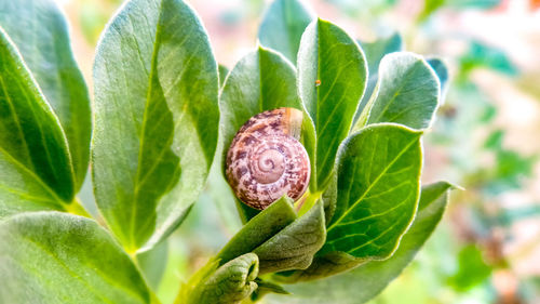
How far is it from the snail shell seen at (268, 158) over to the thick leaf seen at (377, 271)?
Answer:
approx. 0.033m
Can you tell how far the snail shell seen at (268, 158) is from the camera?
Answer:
approx. 0.144m
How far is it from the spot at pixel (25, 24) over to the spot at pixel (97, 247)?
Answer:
approx. 0.047m
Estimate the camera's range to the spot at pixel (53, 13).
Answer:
approx. 0.155m
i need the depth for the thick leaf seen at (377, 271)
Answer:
approx. 0.155m
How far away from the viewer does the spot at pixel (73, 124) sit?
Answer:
approx. 0.157m
